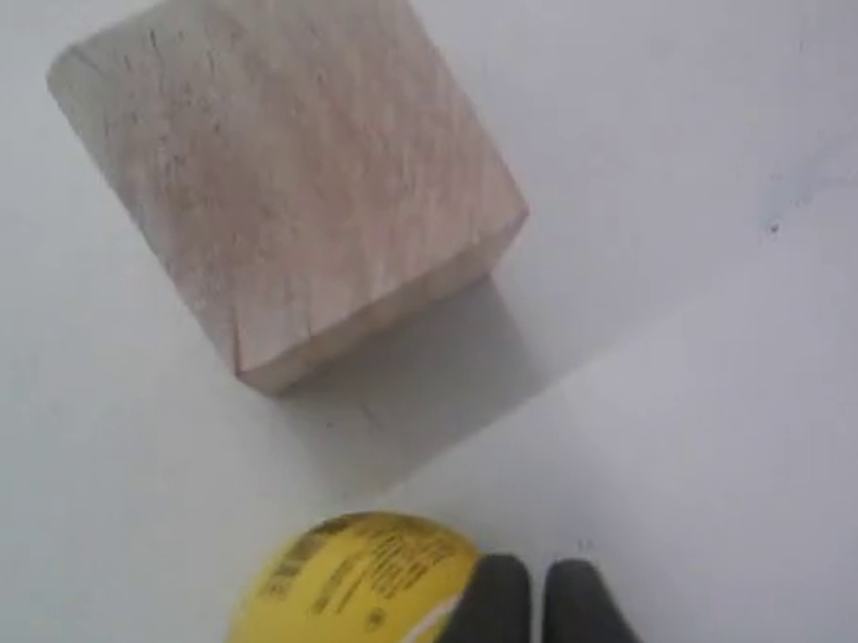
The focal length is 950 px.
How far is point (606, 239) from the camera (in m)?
0.243
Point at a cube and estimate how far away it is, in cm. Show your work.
Location: (284, 173)
Edges: (148, 241), (442, 60)
Apparent size = sqrt((442 - 148)**2 + (241 - 60)**2) = 345 px
Physical size ~ 6.1 cm
Distance from the camera = focal length * physical size / apparent size = 950 * 6.1 / 345 = 16.8 cm
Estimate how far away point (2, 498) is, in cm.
21.1
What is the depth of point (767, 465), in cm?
24.5
